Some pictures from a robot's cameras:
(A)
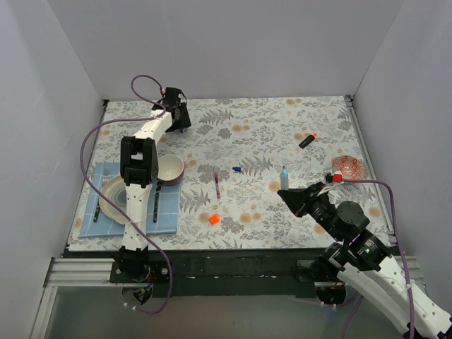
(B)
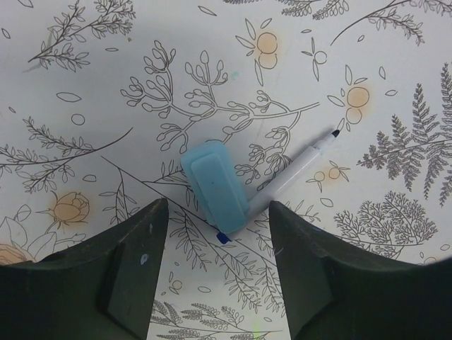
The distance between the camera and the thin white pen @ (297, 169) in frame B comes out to 15 cm.
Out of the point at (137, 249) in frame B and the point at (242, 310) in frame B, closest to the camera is the point at (137, 249) in frame B.
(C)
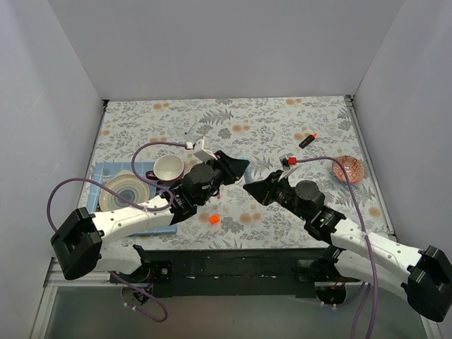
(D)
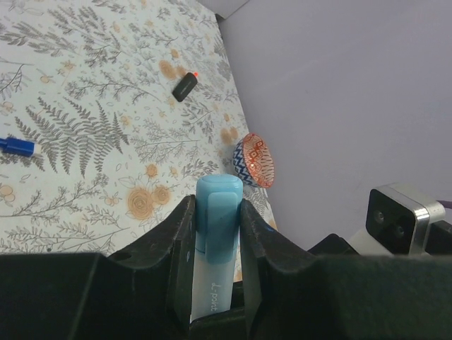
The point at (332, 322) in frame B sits 7 cm from the camera.
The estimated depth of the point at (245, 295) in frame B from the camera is 17 cm.
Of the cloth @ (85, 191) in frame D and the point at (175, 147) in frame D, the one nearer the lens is the cloth @ (85, 191) in frame D.
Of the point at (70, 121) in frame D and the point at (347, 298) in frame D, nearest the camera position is the point at (347, 298) in frame D.
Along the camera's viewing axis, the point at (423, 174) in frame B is 16 cm out.
